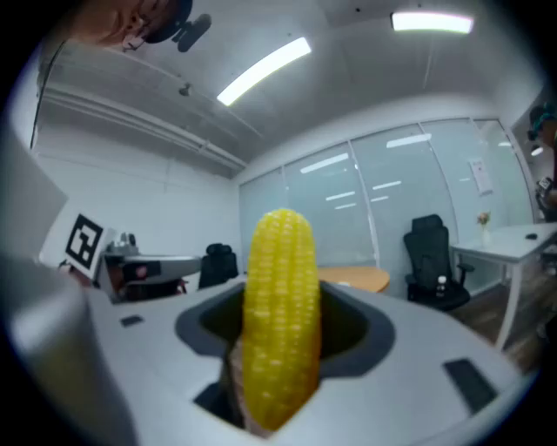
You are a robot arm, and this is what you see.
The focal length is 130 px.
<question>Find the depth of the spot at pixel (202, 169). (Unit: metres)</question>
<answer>Roughly 2.24 m</answer>
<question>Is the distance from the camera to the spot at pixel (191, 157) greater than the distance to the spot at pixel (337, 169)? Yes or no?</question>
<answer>Yes</answer>
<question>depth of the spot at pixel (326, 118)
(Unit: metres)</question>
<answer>Roughly 1.72 m</answer>
